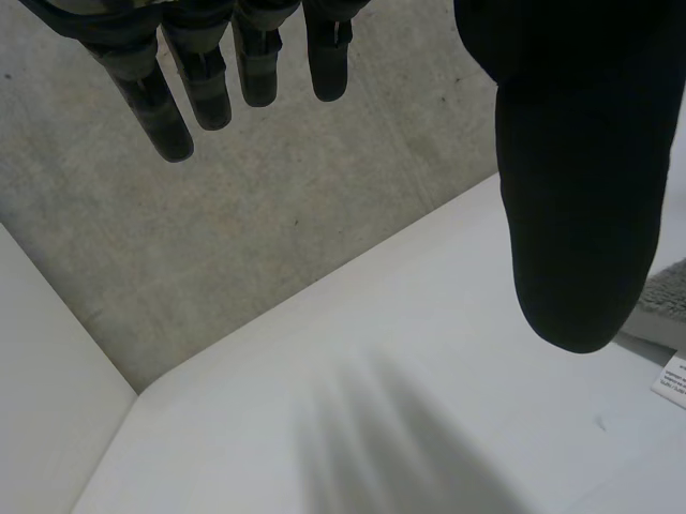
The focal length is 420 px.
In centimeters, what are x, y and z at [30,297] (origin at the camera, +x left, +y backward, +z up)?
(42.3, -56.3, -4.9)

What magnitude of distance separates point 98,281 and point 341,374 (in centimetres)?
43.3

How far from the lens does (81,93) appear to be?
58.7 centimetres

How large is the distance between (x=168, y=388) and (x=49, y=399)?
0.495ft

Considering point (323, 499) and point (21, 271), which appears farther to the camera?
point (21, 271)

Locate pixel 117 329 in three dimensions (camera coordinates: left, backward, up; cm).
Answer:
(35.5, -65.5, -10.8)

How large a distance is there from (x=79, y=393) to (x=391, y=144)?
0.57 metres

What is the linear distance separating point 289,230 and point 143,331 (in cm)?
28.2

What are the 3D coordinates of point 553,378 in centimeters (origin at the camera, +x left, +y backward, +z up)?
(-14.1, -28.2, -8.0)

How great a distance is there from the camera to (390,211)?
703 mm

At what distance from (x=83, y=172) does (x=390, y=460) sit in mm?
580

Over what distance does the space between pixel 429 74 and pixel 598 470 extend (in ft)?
2.03

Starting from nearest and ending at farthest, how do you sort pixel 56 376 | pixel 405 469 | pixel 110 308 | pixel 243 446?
pixel 405 469 < pixel 243 446 < pixel 56 376 < pixel 110 308

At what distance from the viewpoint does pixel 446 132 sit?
697 millimetres

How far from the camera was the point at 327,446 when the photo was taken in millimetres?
350

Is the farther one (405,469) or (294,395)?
(294,395)

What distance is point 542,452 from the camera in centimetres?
23.9

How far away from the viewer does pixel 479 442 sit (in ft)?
0.89

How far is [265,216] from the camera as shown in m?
0.67

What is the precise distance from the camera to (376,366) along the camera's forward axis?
412mm

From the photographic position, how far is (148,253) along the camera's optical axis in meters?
0.64

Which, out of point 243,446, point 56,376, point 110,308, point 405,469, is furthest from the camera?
point 110,308

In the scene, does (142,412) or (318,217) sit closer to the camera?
(142,412)
